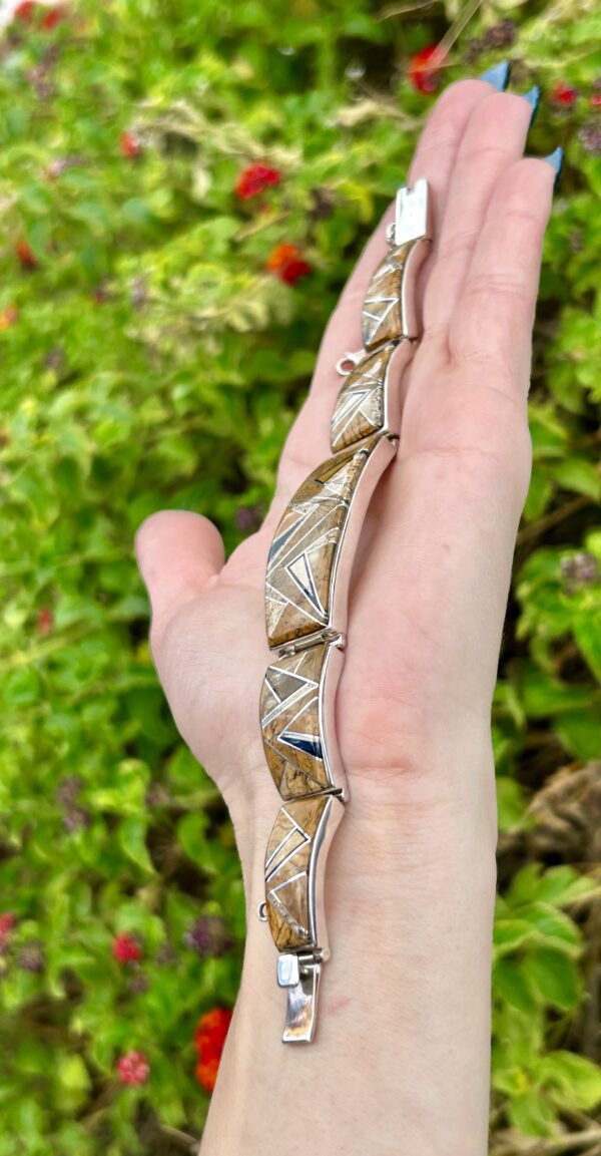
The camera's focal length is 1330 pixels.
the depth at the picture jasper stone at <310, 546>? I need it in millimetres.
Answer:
231 mm
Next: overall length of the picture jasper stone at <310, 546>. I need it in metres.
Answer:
0.040 m
